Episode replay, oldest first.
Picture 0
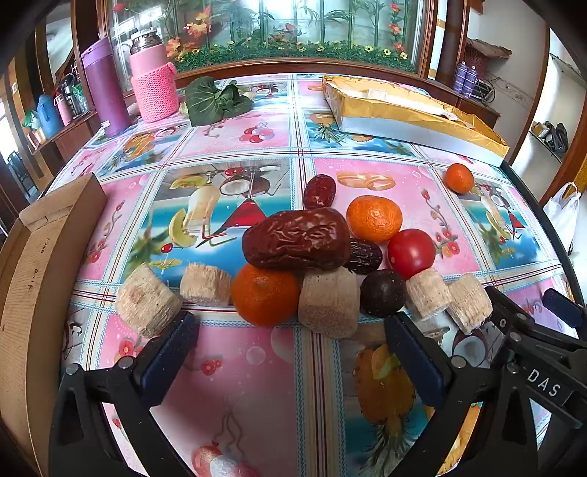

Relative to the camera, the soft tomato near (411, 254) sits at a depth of 4.4 inches.
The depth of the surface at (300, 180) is 7.1 inches.
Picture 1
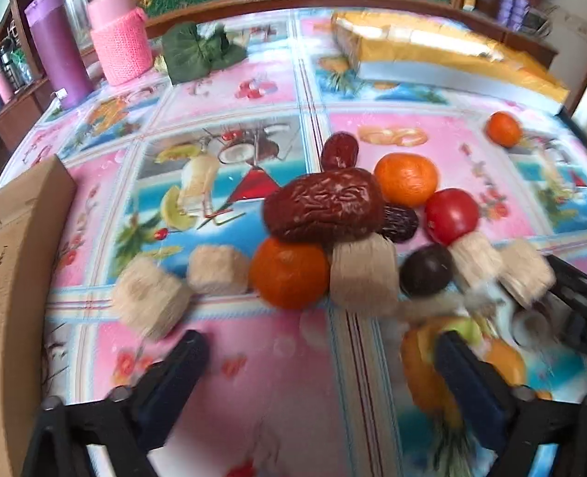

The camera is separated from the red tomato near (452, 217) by 4.7 inches.
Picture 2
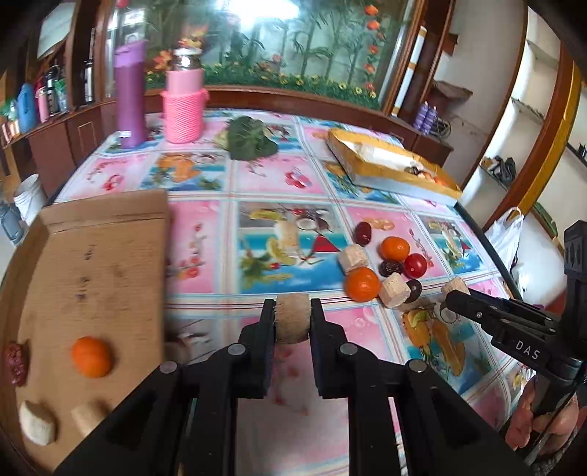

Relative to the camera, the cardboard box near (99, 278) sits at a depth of 6.0 inches.
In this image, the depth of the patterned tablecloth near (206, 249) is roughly 8.3 inches.
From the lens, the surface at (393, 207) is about 13.4 inches away.
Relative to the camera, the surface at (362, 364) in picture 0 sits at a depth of 3.9 inches.
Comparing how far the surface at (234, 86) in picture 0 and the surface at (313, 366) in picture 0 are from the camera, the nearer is the surface at (313, 366) in picture 0.
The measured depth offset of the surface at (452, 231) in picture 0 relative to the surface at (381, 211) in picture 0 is 1.1 inches.
